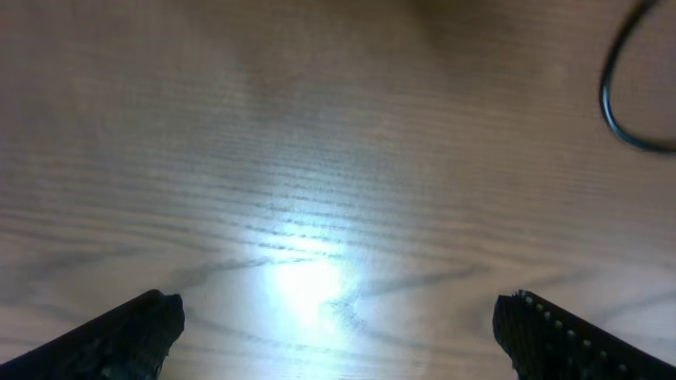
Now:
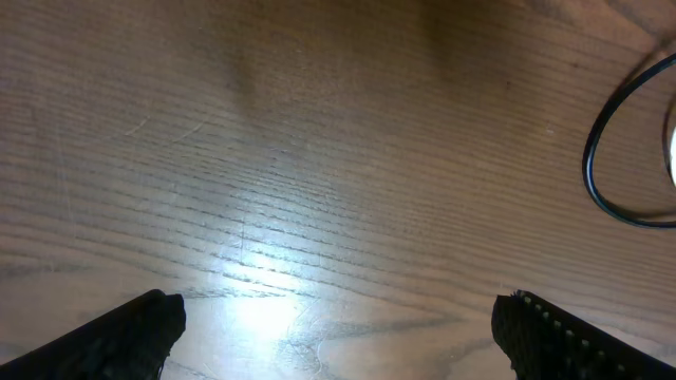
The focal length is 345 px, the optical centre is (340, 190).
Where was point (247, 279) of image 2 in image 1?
[281, 246]
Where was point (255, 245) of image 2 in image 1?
[284, 214]
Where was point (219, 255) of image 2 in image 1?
[253, 227]
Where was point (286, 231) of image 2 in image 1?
[311, 199]
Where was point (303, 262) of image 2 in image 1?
[331, 225]
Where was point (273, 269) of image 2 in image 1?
[303, 235]
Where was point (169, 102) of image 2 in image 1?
[190, 91]
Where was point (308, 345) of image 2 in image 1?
[346, 303]
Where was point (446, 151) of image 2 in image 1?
[454, 103]
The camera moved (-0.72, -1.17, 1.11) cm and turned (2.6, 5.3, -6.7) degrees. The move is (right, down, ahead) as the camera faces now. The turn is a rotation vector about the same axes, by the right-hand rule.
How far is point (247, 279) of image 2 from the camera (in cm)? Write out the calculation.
Match in image 1: (281, 246)
Lens distortion: small
Corrected for the turn = (281, 246) rotated by (-2.6, -5.3, 6.7) degrees = (240, 254)
Shift in y = 254 - 279 = -25 px
Pixels from centre = 254 - 190 = 64 px
Depth = (focal length * move down - pixels from centre * move ahead) / shift = (345 * (-1.17) - 64 * 1.11) / (-25) = (-403.65 - 71.04) / (-25) = -474.69 / (-25) = 19.0 cm
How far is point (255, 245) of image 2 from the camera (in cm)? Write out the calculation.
Match in image 1: (284, 214)
Lens distortion: small
Corrected for the turn = (284, 214) rotated by (-2.6, -5.3, 6.7) degrees = (247, 222)
Shift in y = 222 - 245 = -23 px
Pixels from centre = 222 - 190 = 32 px
Depth = (focal length * move down - pixels from centre * move ahead) / shift = (345 * (-1.17) - 32 * 1.11) / (-23) = (-403.65 - 35.52) / (-23) = -439.17 / (-23) = 19.1 cm
